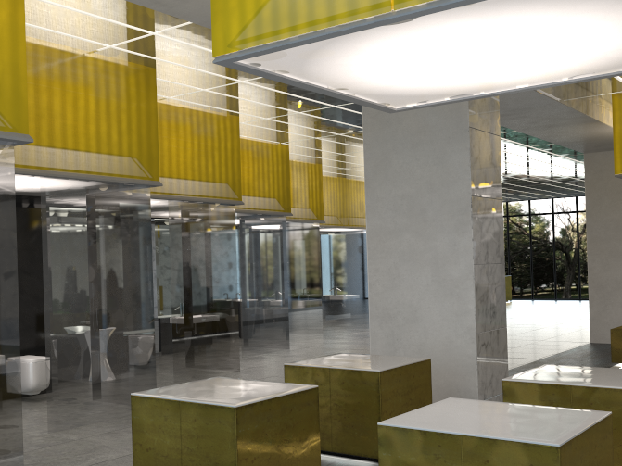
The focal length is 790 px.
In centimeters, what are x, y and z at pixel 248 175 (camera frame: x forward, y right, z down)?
(2180, -166, -156)

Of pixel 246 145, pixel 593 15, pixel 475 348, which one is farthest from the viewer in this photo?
pixel 246 145

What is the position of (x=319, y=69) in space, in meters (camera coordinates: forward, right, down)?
(7.35, 0.05, -1.45)

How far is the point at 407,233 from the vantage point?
13066 mm

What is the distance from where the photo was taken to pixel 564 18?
650 cm

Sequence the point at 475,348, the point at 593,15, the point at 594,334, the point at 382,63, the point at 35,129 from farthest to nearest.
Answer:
the point at 594,334
the point at 475,348
the point at 35,129
the point at 382,63
the point at 593,15

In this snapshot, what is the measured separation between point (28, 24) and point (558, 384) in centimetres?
789

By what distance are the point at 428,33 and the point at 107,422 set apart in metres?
8.16

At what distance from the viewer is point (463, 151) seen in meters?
12.7

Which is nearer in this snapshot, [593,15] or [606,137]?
[593,15]

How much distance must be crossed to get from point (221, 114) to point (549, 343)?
12537 millimetres

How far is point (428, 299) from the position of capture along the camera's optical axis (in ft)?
42.3

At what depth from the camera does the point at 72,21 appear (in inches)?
420

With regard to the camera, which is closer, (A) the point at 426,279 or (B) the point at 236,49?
(B) the point at 236,49

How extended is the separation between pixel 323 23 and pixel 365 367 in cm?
509

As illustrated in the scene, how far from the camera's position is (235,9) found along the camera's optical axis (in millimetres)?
6599

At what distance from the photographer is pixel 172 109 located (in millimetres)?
16516

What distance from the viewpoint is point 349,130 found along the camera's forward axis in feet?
71.5

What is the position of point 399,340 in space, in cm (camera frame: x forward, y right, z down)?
(1308, 131, 168)

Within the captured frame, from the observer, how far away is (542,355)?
22.0 metres

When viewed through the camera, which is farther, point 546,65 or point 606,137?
point 606,137

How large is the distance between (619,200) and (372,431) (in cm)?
1724

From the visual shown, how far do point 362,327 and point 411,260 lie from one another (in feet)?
61.6
